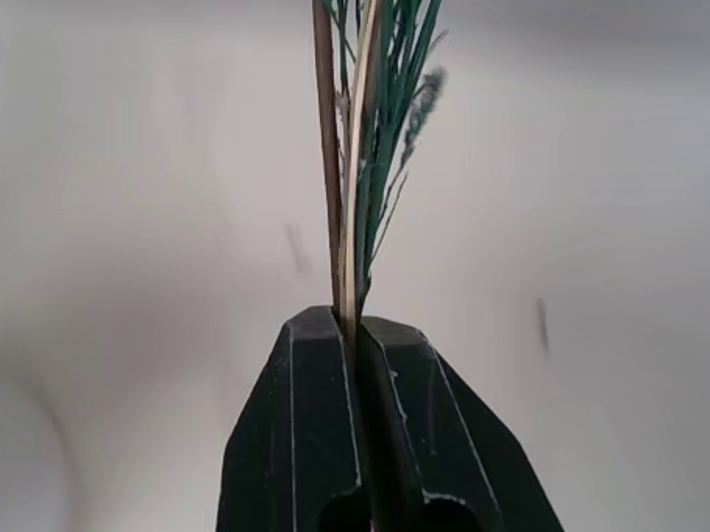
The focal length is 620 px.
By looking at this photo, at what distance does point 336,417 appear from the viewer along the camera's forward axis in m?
0.067

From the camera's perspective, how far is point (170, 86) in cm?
23.8

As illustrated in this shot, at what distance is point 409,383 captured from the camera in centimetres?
7.3

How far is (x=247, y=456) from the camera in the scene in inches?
2.48

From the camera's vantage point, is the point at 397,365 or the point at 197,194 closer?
the point at 397,365

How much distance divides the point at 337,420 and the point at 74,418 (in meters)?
0.166

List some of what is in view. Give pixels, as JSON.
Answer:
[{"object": "stem", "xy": [330, 133]}]

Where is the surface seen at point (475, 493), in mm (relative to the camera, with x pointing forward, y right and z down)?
(62, 12, 23)

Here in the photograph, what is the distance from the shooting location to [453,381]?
0.074 m

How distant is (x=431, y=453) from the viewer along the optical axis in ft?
0.214

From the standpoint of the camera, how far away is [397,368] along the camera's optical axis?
0.246 feet

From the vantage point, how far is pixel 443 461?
0.212 ft

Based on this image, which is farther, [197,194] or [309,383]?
[197,194]

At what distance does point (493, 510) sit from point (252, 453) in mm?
25

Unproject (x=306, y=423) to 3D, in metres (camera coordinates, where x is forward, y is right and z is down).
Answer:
(0.066, -0.005, 0.017)

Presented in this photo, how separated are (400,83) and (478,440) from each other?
0.054m

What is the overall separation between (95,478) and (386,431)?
161 millimetres
